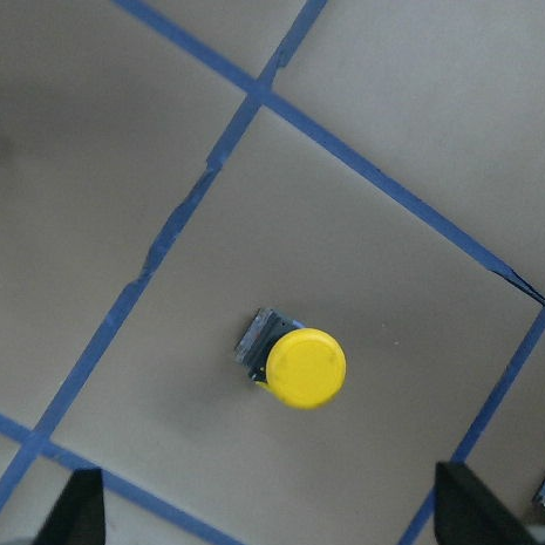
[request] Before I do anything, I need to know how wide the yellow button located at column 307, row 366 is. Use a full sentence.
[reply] The yellow button located at column 307, row 366 is roughly 4 centimetres across.
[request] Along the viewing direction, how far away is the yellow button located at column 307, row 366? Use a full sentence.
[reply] Seen from the camera, the yellow button located at column 307, row 366 lies at a depth of 26 centimetres.
